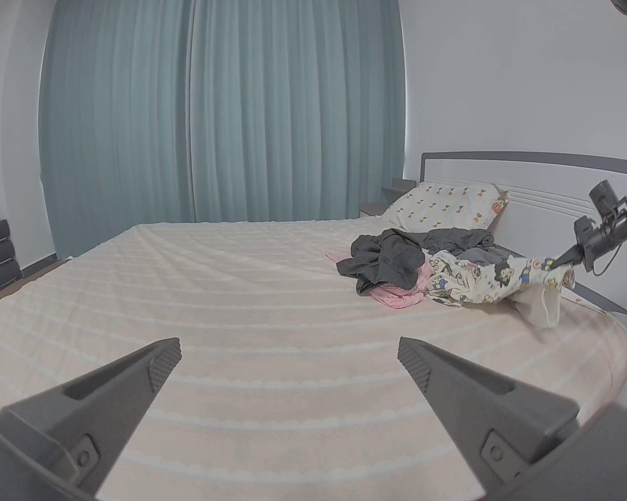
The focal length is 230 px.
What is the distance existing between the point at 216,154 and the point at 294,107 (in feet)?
2.205

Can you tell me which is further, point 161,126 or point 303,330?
point 161,126

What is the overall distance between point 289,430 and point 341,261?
1.845 feet

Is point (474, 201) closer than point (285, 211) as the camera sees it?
Yes

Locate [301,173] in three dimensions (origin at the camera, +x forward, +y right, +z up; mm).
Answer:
(1653, -86, 567)

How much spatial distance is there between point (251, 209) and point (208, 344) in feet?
4.495

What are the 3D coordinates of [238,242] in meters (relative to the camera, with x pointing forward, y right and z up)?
(1.030, -0.346, 0.034)

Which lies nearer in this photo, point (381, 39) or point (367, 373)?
point (367, 373)

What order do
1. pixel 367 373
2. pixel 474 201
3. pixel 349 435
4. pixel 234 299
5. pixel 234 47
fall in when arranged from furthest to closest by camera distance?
1. pixel 234 47
2. pixel 474 201
3. pixel 234 299
4. pixel 367 373
5. pixel 349 435

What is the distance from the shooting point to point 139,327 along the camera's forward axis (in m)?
0.437

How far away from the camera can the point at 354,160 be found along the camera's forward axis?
5.640 ft

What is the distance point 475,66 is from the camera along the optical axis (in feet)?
2.783

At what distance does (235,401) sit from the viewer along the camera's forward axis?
0.319 m

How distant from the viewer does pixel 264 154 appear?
5.049ft

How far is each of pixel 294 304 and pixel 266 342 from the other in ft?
0.505

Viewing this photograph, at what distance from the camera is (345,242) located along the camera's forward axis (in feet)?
3.460

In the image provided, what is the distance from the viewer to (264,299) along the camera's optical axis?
609mm

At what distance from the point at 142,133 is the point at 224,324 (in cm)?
171.9

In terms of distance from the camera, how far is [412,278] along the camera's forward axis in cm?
58.6

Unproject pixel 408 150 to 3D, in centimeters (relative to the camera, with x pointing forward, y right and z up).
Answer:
(167.4, 76.7, 77.1)

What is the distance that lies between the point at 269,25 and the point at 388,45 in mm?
955

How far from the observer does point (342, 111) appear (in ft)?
5.002

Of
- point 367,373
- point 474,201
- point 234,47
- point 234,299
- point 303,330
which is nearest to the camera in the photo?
point 367,373
